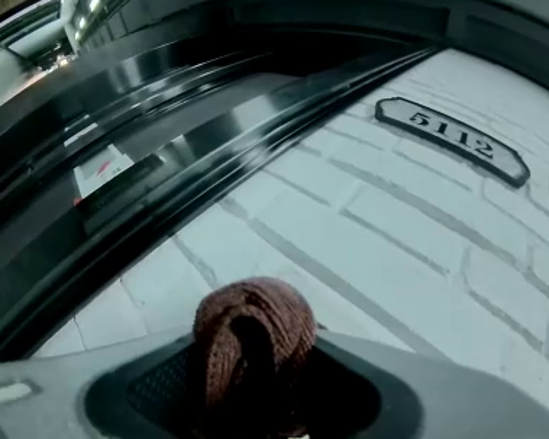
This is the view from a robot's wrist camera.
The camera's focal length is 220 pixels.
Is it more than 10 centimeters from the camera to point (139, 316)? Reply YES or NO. YES
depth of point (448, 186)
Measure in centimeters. 22.5 centimeters
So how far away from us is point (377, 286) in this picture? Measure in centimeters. 16.4 centimeters
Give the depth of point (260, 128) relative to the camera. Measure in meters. 0.252 meters
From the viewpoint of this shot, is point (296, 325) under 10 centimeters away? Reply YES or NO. YES
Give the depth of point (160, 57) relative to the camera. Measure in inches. 60.7 inches
